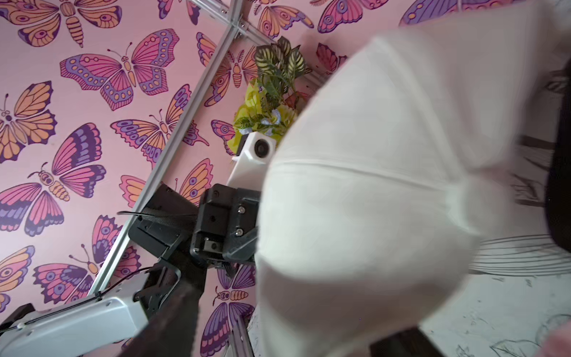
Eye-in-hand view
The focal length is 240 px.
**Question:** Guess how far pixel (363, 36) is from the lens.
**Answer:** 22 inches

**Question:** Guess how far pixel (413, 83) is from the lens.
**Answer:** 3 inches

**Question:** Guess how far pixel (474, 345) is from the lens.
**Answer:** 10 inches

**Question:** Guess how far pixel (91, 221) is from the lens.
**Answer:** 24 inches

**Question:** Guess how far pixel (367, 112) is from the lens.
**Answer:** 3 inches

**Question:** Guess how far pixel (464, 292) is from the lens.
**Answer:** 11 inches

